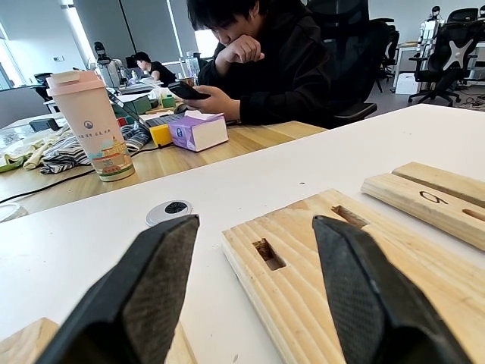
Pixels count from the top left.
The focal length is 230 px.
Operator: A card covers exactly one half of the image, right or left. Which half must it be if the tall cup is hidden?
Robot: left
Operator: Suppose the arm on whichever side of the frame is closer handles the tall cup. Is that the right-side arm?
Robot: no
